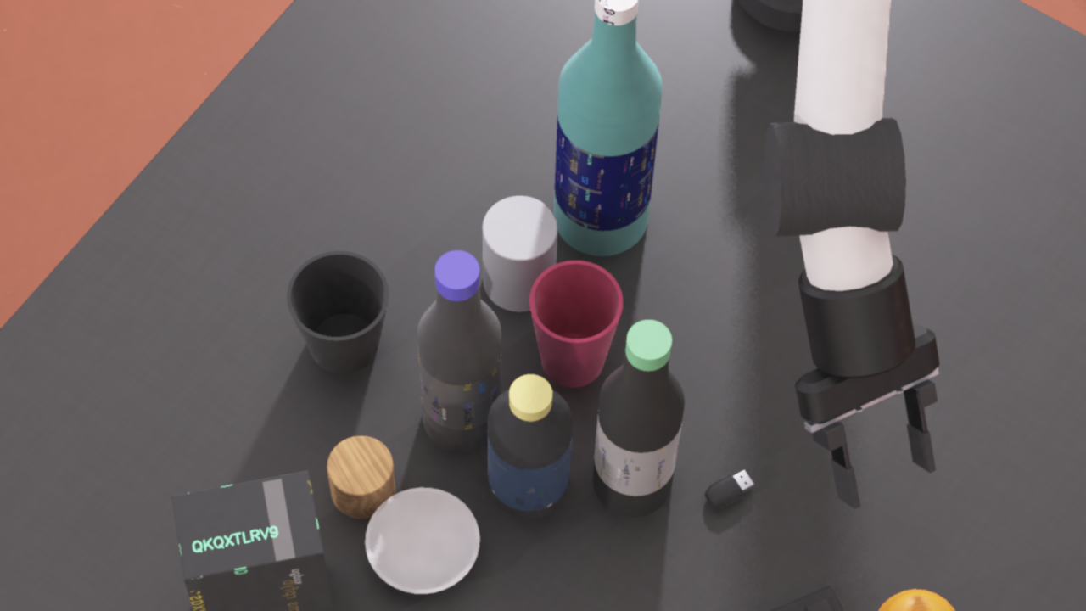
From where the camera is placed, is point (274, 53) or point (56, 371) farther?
point (274, 53)

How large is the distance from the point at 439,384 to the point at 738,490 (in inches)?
9.66

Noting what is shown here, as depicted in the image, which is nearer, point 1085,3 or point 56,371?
point 56,371

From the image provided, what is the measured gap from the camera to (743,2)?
1.974m

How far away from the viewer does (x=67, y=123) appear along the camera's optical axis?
2662 millimetres

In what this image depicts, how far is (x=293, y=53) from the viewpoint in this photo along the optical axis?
1.956 m

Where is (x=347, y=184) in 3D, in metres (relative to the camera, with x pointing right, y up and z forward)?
(-0.157, 0.097, 1.897)

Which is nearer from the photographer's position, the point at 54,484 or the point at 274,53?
the point at 54,484

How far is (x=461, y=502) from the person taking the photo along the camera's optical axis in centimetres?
174.4

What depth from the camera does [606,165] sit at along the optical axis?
1.749 metres

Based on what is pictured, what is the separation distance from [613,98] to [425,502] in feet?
1.088

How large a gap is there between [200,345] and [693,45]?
48.3cm

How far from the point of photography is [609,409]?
1.641 m

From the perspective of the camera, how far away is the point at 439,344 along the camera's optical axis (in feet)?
5.424

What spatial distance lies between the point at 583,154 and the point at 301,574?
1.256 feet

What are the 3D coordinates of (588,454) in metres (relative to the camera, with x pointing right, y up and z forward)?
(0.034, -0.113, 1.788)

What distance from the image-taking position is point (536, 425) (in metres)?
1.654
